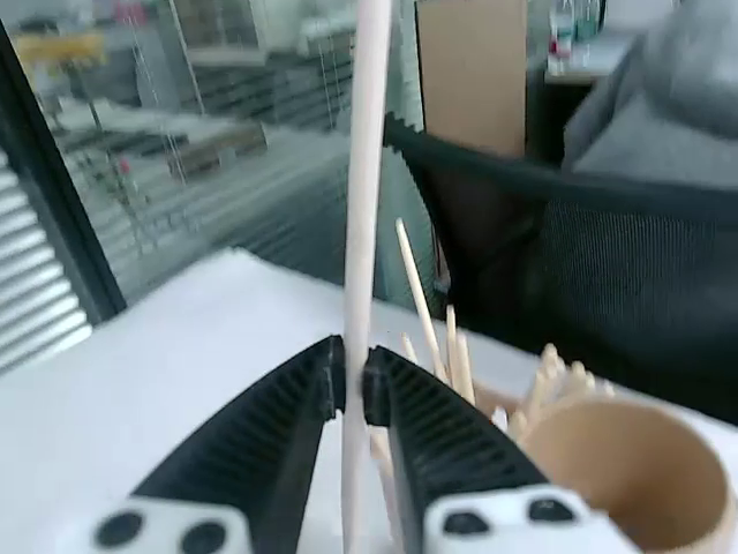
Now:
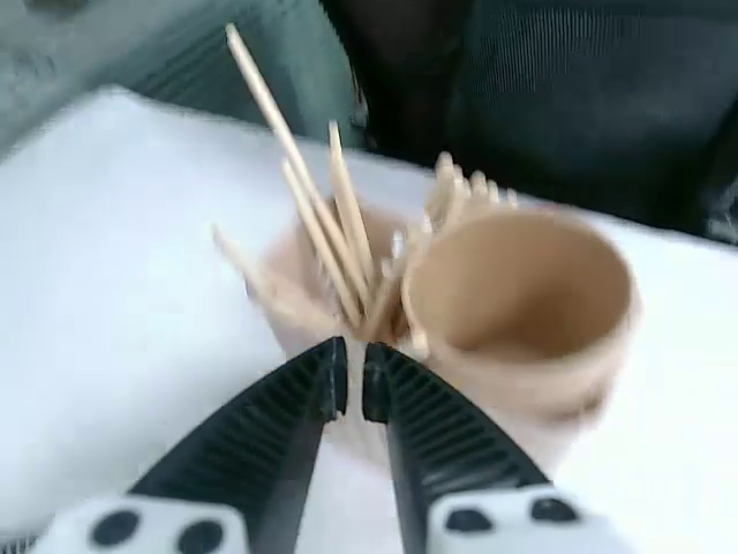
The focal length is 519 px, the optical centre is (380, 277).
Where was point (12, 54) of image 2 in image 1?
[161, 214]
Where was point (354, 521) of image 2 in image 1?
out of view
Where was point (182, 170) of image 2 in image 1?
[287, 323]
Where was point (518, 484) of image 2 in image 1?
on the gripper
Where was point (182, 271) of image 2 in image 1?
hidden
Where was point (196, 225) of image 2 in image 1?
hidden
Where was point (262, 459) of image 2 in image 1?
on the gripper
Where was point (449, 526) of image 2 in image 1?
on the gripper
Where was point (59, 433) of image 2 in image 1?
out of view
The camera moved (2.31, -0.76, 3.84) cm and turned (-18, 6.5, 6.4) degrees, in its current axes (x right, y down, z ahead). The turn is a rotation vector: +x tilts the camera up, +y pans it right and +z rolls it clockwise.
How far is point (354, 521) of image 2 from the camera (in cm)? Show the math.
Match in image 1: out of view, so can't triangulate
Depth by eye ≈ 30.2 cm
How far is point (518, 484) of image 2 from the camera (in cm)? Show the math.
Match in image 1: it moves with the camera, so can't triangulate
Depth by eye ≈ 8.4 cm
